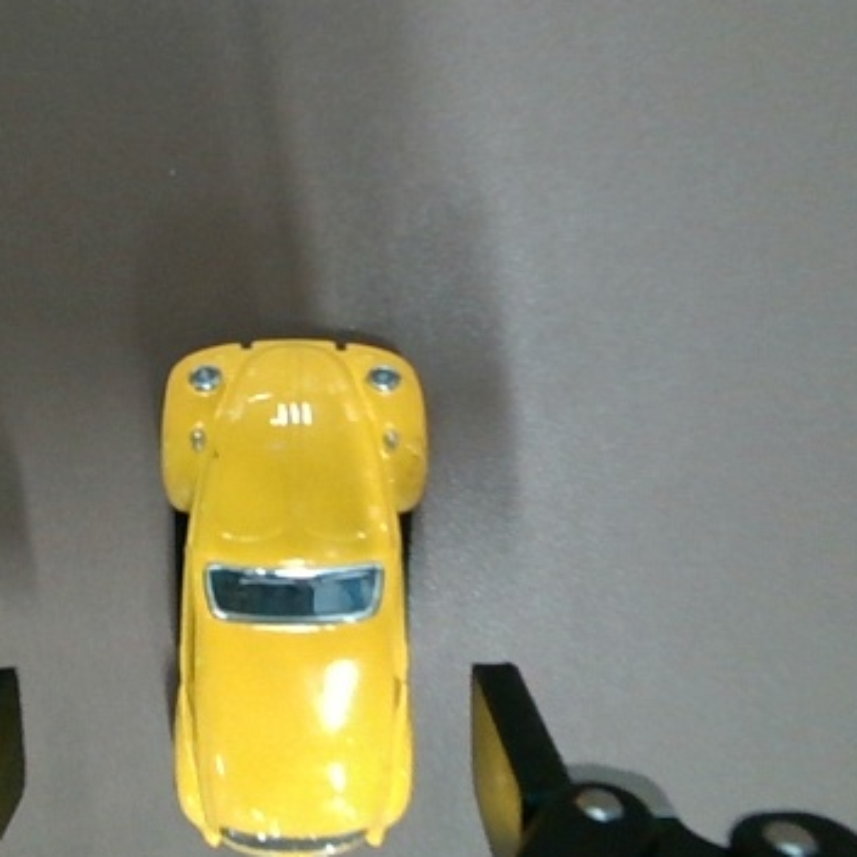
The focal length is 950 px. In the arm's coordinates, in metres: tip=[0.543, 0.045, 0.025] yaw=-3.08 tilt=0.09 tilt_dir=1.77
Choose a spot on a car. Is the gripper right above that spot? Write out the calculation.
Car: at (286, 605)
Where the gripper would land: (248, 692)
Gap right in the image ≈ 0.007 m
Gap up in the image ≈ 0.024 m
Image right, in the arm's axes = (cos(yaw), sin(yaw)) = (cos(-3.08), sin(-3.08)) = (-0.998, -0.062)
Image up, in the arm's axes = (-sin(yaw), cos(yaw)) = (0.062, -0.998)
Move = gap right × image right + gap up × image up = 0.007 × (-0.998, -0.062) + 0.024 × (0.062, -0.998) = (-0.005, -0.024) m
Goal = tip + move = (0.543, 0.045) + (-0.005, -0.024) = (0.538, 0.021) m
Distance to move = √((-0.005)² + (-0.024)²) = 0.025 m
Lined up (within 0.02 m)? 0.025 ≥ 0.02, so no
